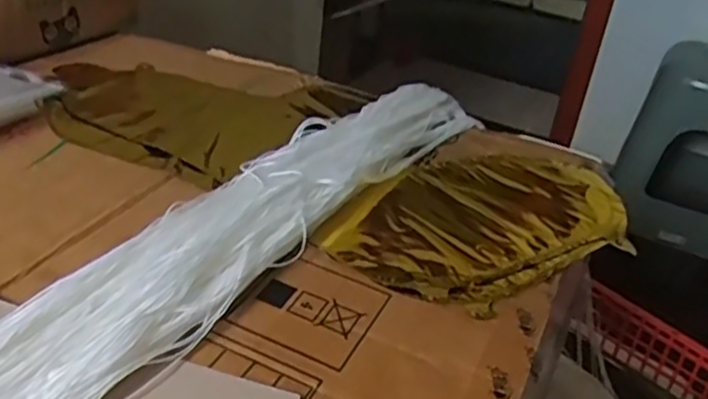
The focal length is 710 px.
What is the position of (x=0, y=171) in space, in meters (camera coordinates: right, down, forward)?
(-0.221, -0.018, 0.441)

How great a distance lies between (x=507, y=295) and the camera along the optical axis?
39.1 centimetres

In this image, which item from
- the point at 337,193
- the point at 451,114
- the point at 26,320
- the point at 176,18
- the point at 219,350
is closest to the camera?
the point at 26,320

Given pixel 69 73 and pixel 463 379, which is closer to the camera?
pixel 463 379

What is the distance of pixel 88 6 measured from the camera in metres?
0.640

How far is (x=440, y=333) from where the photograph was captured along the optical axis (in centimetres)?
35.5

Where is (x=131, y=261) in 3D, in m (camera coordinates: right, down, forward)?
(-0.106, 0.030, 0.337)

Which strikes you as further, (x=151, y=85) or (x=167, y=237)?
(x=151, y=85)

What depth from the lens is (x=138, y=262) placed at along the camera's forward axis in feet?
1.107

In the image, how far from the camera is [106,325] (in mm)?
305

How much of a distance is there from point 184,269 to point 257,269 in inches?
1.58

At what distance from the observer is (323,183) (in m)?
0.422

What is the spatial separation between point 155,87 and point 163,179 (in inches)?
6.50

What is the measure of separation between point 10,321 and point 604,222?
0.367 metres

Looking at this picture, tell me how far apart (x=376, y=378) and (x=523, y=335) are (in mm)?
88

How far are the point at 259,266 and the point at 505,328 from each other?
13.2cm

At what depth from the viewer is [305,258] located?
0.395m

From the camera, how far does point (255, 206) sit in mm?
390

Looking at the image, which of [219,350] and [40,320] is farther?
[219,350]

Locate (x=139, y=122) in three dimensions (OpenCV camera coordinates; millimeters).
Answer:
(-156, -56, 512)

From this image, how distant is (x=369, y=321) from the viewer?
359 mm

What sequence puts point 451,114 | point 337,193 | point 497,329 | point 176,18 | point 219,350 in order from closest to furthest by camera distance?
point 219,350 → point 497,329 → point 337,193 → point 451,114 → point 176,18
